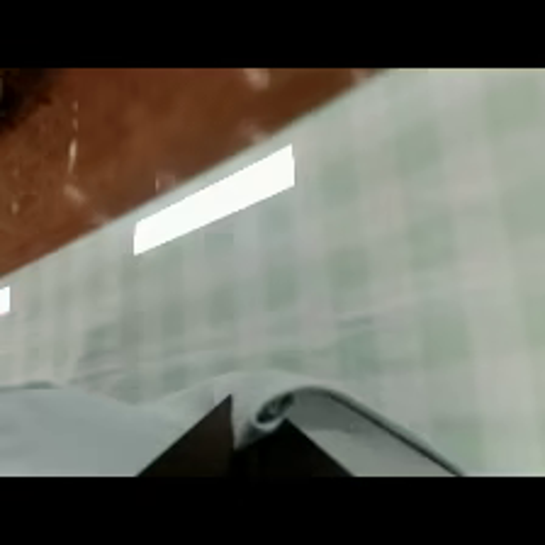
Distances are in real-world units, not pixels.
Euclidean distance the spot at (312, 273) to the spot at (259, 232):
0.09 m.
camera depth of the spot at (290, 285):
0.57 m.
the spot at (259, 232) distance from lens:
0.61 m.
